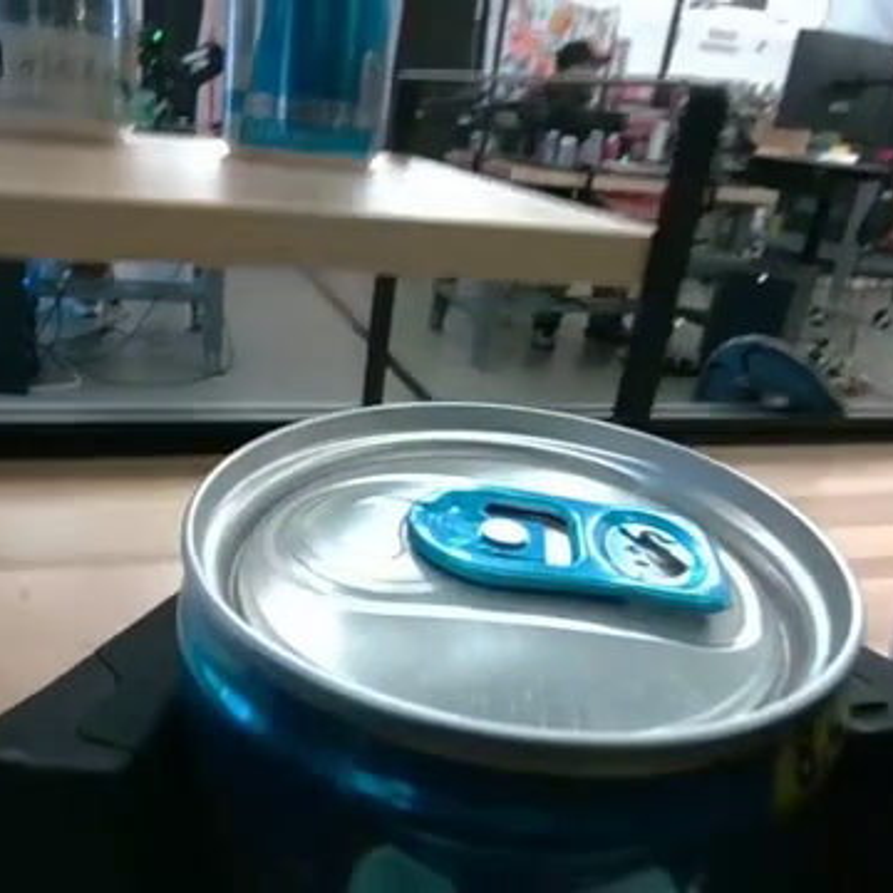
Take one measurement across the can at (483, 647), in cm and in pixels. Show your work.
Actual size ≈ 5.7 cm
Endpoints: (182, 650), (859, 644)
Apparent size = √((859 − 182)² + (650 − 644)²) = 677 px
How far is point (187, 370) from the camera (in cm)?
315.5
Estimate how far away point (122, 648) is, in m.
0.077
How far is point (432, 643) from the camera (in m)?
0.066
